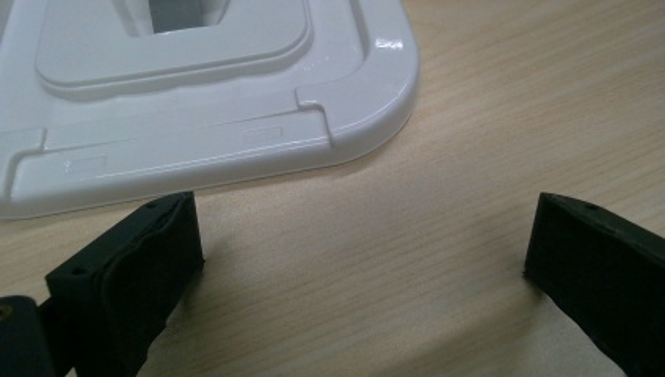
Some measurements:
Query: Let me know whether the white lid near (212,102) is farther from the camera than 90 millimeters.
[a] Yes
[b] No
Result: a
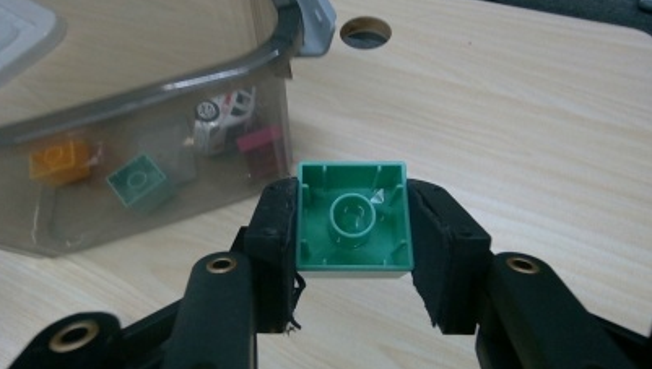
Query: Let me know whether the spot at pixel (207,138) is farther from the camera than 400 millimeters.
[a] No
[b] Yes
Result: a
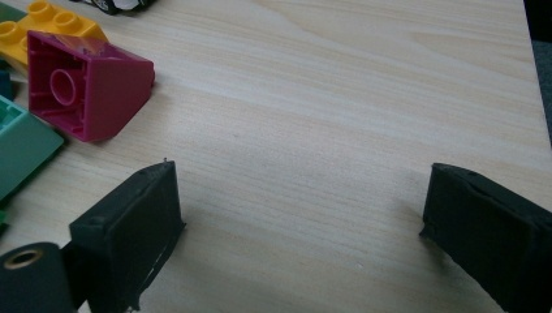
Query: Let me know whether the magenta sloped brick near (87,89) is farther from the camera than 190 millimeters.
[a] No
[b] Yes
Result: a
